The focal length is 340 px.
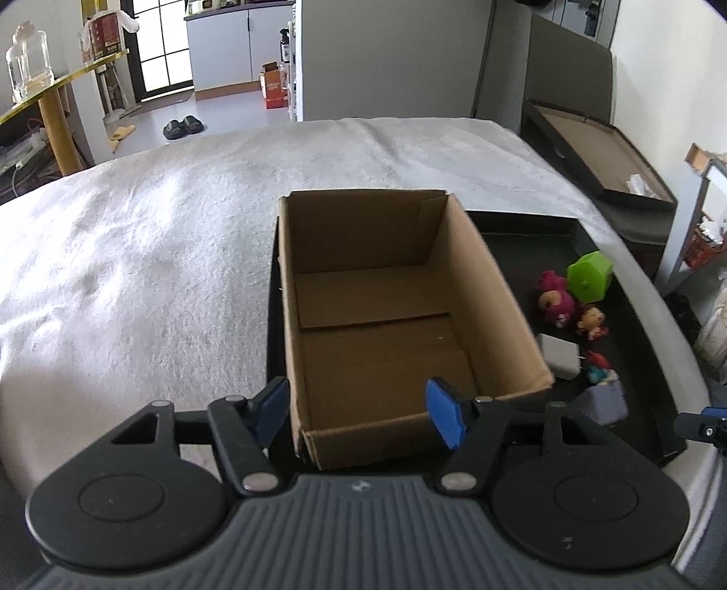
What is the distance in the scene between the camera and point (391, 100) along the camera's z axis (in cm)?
142.9

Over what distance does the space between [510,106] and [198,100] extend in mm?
2211

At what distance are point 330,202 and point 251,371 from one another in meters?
0.152

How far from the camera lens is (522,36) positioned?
100.7cm

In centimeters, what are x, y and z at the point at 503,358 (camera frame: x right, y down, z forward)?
(10.2, 4.0, 22.0)

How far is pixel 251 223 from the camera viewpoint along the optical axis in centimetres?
39.9

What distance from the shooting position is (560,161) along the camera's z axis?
609 mm

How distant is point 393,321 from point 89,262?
0.406m

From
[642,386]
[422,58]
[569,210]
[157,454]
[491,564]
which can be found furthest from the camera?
[422,58]

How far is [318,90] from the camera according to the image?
4.342 ft

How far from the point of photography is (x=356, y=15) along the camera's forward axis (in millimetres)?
1056

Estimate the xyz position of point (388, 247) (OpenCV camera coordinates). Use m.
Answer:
(0.028, -0.050, 0.308)

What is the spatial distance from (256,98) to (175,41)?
45.53 inches

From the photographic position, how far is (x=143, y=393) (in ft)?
0.790

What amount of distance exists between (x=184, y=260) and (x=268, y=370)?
0.619ft

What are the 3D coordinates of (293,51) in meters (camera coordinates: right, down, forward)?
(-0.314, -1.206, 1.277)

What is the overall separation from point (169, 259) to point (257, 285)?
128 mm

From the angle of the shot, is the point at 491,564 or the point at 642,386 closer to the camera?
the point at 491,564

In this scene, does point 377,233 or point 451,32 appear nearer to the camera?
point 377,233

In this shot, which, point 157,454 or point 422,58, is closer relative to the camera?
point 157,454

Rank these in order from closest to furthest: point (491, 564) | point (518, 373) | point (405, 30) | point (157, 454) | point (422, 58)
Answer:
point (491, 564)
point (157, 454)
point (518, 373)
point (405, 30)
point (422, 58)

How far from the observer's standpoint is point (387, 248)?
1.010ft

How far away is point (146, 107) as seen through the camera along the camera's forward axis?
209.8 cm
